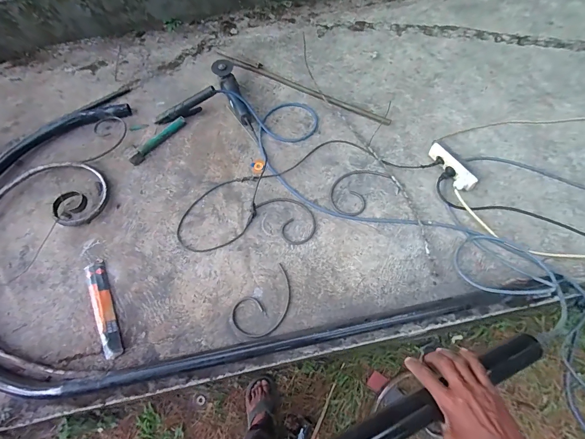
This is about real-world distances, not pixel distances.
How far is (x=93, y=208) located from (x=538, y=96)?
5.812ft

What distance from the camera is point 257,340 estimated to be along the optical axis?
870mm

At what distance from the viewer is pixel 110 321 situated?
3.057 ft

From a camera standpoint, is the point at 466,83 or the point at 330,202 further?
the point at 466,83

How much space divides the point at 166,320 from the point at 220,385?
50.4 centimetres

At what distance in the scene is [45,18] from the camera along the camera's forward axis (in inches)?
59.43

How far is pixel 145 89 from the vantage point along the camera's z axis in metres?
1.434

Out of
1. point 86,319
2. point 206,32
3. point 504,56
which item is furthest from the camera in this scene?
point 206,32

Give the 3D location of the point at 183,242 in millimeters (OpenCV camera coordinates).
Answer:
(-369, 78, 1047)

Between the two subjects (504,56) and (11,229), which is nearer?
(11,229)

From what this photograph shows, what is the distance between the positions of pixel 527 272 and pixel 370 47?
1.124m

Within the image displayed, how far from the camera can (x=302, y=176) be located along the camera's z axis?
1.142 metres

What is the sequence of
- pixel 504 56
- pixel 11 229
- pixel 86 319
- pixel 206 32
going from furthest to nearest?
pixel 206 32
pixel 504 56
pixel 11 229
pixel 86 319

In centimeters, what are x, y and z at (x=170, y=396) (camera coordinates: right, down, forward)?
(-50.6, 73.0, 128.1)

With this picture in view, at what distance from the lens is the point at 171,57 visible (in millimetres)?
1517

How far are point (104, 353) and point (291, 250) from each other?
0.619 meters

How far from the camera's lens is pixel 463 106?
4.109 feet

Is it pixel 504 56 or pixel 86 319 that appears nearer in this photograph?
pixel 86 319

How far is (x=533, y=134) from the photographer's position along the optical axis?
1168 mm

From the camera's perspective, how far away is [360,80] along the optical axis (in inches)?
53.36

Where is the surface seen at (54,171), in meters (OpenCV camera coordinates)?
(-0.923, -0.185, 1.204)

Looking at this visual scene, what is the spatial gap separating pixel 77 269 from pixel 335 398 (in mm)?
1054

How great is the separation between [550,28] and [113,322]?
7.097ft
